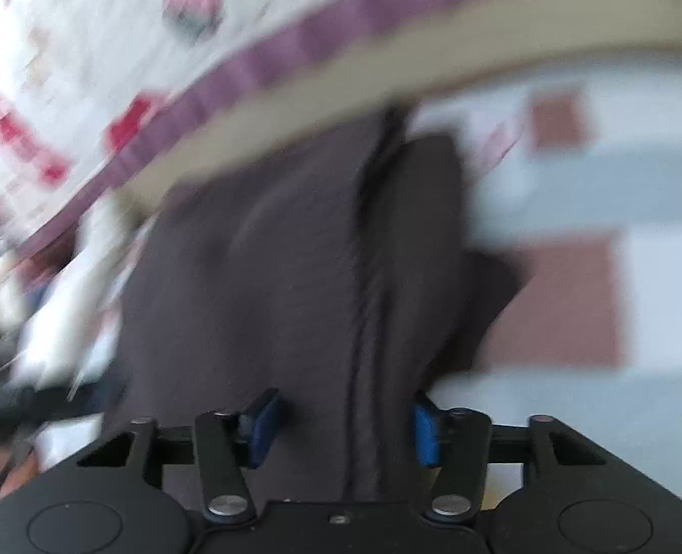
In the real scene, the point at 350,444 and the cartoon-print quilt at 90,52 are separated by 44.8 centimeters, point to point.
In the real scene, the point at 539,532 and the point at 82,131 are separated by 57.5 centimeters, point to point.
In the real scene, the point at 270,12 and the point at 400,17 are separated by 10.4 centimeters, point to point.
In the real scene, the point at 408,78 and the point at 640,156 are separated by 19.8 centimeters, point to point.
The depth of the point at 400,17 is 23.3 centimeters.
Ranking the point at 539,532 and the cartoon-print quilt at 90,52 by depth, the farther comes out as the cartoon-print quilt at 90,52.
